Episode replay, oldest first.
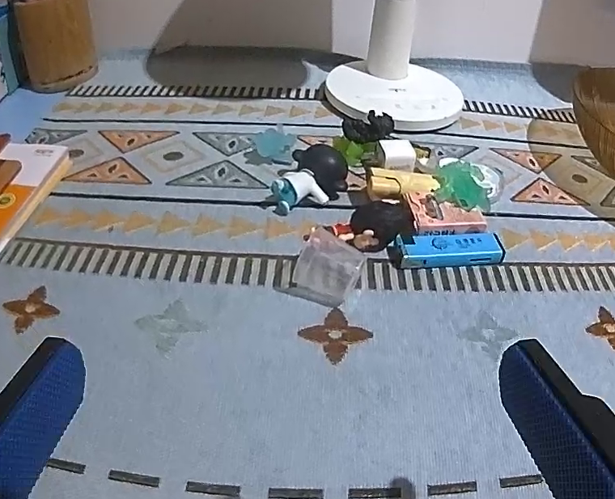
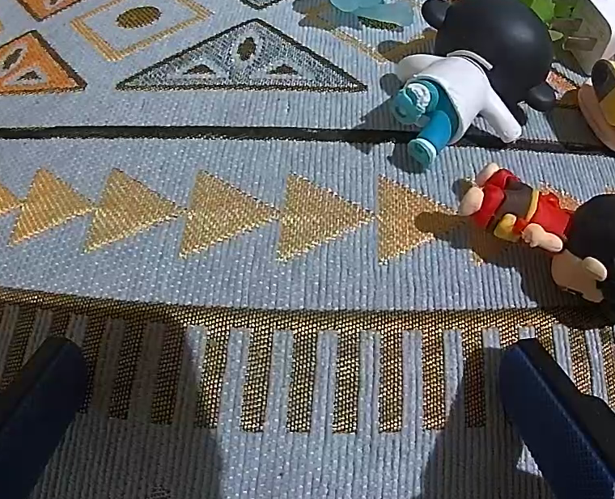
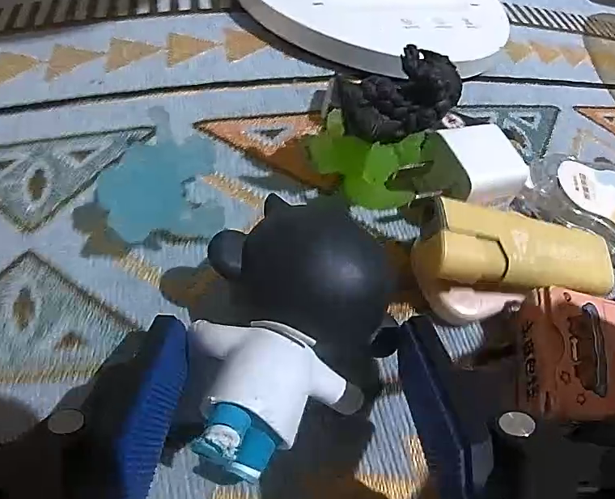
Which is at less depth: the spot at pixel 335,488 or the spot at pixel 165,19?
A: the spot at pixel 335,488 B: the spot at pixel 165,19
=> A
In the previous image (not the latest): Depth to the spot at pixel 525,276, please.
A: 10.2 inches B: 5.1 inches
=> B
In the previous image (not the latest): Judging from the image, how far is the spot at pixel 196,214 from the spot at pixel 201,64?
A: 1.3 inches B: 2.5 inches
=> B
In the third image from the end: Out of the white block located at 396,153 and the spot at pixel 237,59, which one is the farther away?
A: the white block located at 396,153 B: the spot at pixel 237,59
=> B
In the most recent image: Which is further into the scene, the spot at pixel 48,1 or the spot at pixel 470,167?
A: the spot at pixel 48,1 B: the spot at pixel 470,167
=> A
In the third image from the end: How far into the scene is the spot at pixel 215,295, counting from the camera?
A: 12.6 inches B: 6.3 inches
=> A
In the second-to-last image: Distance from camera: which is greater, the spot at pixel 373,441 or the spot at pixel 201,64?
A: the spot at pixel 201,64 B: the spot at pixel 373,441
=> A
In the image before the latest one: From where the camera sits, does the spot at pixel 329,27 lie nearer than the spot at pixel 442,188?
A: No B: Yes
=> A
